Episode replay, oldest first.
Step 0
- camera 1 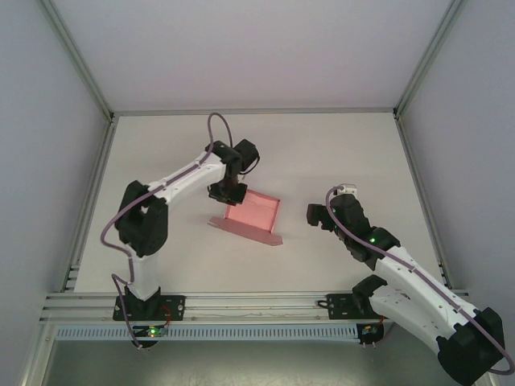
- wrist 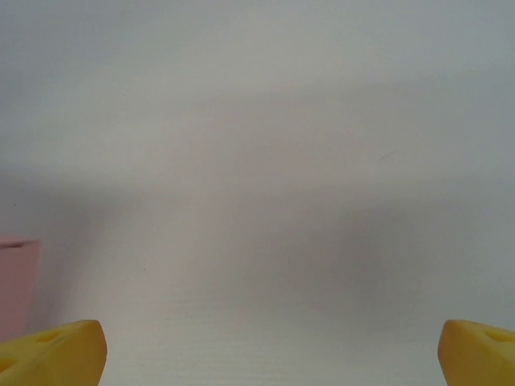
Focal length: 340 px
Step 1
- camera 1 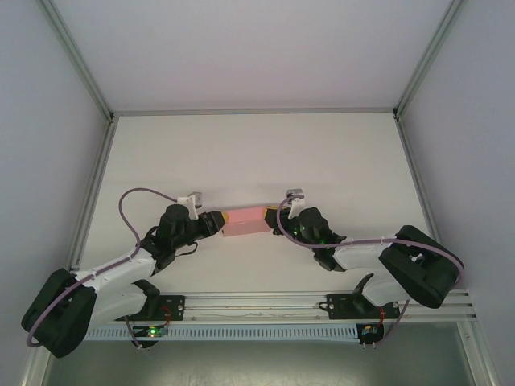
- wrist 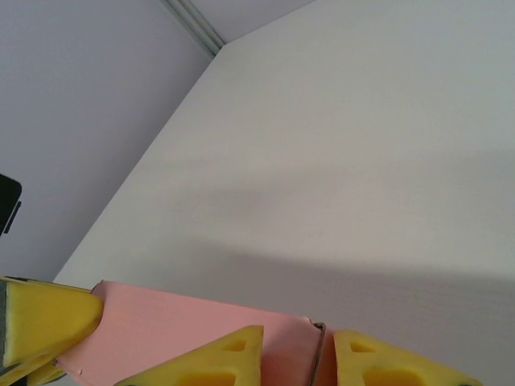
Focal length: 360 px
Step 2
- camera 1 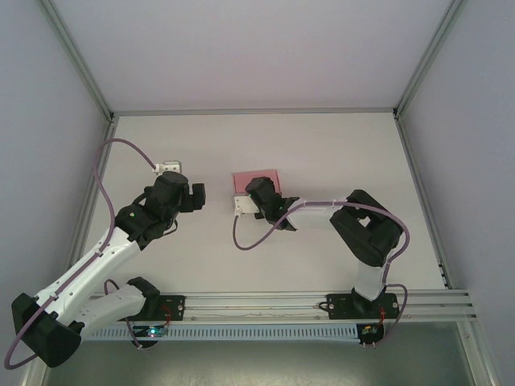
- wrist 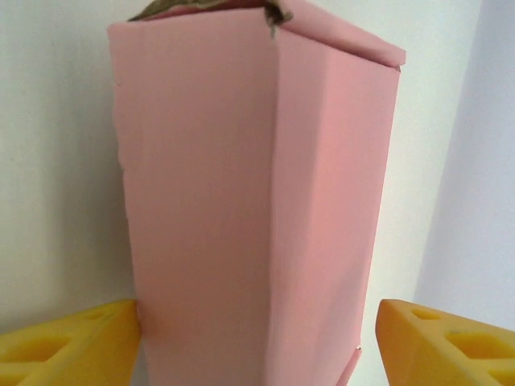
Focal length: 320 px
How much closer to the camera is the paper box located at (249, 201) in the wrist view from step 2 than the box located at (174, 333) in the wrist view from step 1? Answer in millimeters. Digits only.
50
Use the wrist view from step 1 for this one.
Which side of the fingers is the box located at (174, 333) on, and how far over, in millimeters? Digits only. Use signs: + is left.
38
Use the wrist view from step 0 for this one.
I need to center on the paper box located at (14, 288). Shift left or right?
left
